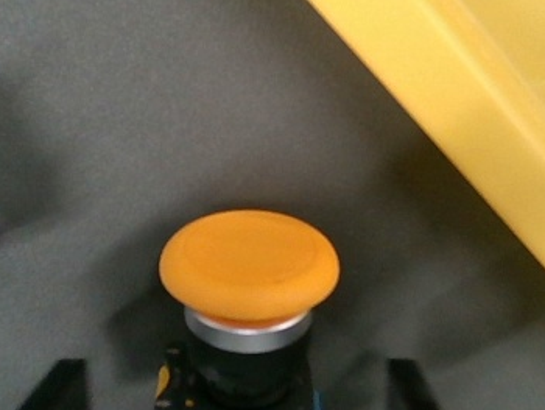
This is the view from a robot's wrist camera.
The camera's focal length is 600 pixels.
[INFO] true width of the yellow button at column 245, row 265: 3.9 centimetres
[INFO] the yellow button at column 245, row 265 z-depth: 12.8 centimetres
